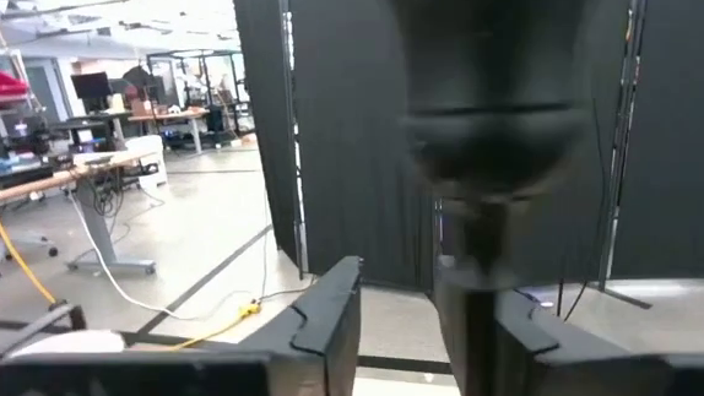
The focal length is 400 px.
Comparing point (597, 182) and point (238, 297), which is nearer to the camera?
point (597, 182)

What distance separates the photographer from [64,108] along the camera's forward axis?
181.77 inches

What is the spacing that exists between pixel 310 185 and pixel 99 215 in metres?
1.447

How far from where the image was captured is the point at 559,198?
75.86 inches

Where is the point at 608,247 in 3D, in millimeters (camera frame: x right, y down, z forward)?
(1326, 254, 2005)

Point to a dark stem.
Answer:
[491,152]

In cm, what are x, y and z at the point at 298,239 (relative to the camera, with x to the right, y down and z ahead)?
(-32.6, 25.6, 242.9)

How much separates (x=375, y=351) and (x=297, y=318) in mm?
1778

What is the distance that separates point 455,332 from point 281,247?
2.659 metres

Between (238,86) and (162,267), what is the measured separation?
11.735ft

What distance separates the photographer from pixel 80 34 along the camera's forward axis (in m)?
4.798

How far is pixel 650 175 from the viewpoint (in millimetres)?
1871

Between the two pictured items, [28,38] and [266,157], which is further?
[28,38]

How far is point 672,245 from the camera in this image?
1.979m

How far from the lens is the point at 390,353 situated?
1.695m

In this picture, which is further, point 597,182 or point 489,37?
point 597,182

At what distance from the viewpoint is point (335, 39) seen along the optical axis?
1.902 metres

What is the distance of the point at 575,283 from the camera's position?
209.1 centimetres
